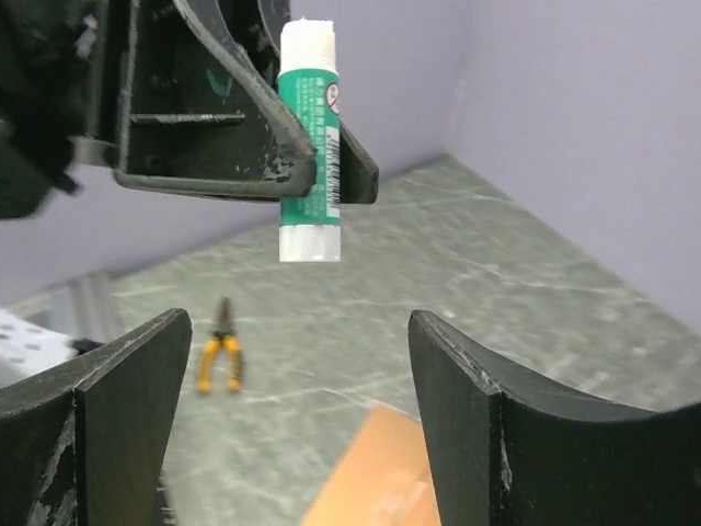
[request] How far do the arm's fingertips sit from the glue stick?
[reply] approximately 33 millimetres
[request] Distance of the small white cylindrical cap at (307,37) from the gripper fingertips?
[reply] approximately 88 millimetres
